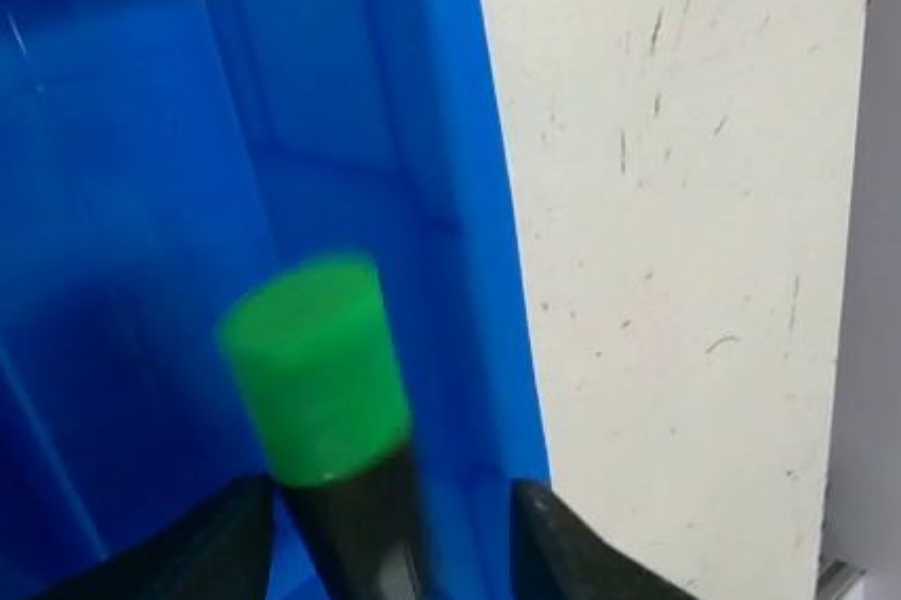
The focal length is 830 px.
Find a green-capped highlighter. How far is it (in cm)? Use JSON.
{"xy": [310, 352], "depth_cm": 12.8}
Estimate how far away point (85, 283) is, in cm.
19.1
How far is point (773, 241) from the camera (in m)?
0.395
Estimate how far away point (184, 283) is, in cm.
20.7
